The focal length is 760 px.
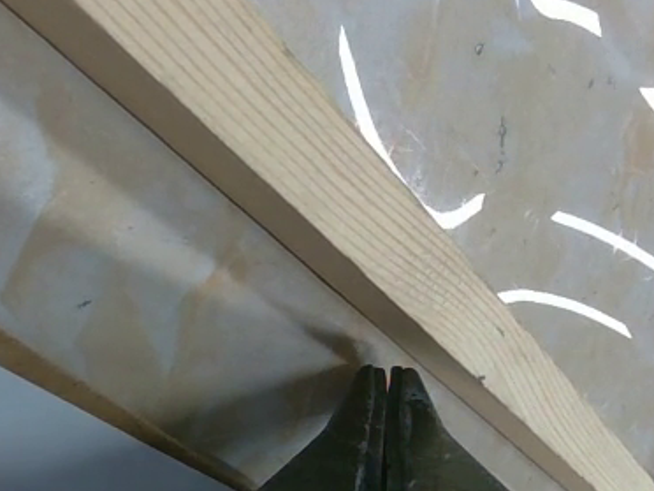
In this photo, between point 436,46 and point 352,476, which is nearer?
point 352,476

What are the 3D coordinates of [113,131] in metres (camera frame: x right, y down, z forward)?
(-0.028, -0.015, 0.104)

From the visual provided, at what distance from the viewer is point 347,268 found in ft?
0.372

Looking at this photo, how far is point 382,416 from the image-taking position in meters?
0.119

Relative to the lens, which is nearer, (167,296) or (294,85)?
(294,85)

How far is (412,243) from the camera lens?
0.371 ft

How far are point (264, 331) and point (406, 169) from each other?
0.134ft

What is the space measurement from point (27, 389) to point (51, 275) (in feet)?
0.052

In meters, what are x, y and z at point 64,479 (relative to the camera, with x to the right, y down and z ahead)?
(-0.037, 0.033, 0.109)

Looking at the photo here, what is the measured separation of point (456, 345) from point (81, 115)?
0.068 metres

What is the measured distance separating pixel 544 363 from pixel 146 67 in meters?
0.099

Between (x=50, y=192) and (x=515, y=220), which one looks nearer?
(x=50, y=192)

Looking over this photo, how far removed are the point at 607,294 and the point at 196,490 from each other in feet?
0.440

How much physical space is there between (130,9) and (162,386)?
6.2cm

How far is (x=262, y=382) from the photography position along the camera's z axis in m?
0.133

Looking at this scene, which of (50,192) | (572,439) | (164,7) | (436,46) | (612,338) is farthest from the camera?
(612,338)

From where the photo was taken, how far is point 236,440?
132 millimetres

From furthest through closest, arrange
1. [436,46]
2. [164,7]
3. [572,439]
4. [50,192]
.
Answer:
1. [572,439]
2. [436,46]
3. [50,192]
4. [164,7]

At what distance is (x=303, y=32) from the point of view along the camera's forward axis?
120 millimetres

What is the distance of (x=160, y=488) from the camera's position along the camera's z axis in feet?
0.400

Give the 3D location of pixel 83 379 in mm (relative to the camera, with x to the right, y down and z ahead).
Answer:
(-35, 19, 110)

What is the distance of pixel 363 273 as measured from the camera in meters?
0.108

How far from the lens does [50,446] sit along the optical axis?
0.350 ft
